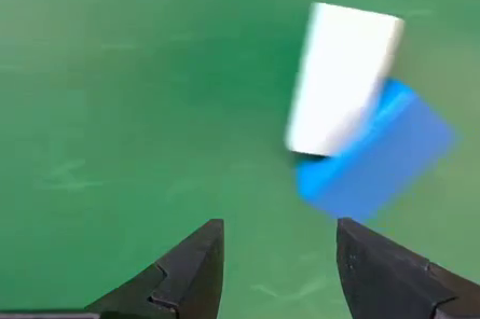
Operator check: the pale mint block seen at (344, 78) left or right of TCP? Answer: Right
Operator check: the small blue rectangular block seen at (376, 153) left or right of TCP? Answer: Right
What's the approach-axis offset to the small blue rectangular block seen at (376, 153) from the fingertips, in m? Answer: 0.051 m
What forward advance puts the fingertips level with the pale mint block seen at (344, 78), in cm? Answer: 6.2 cm
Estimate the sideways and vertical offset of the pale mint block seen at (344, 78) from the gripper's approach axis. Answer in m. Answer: 0.029 m right, 0.042 m up
